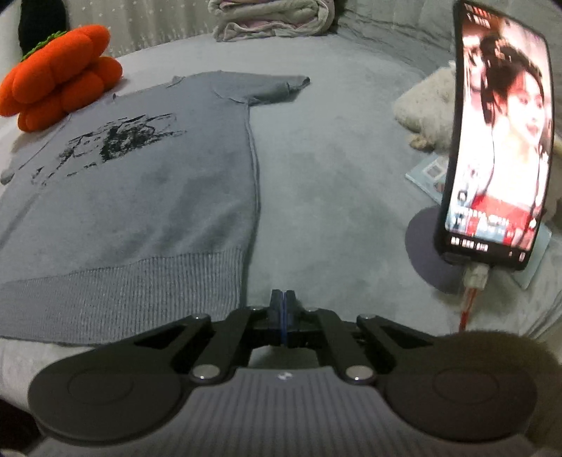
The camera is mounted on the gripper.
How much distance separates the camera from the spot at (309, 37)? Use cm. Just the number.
79.2
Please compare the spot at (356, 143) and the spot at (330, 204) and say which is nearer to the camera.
spot at (330, 204)
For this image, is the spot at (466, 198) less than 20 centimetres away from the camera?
Yes
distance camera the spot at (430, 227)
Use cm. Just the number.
19.7
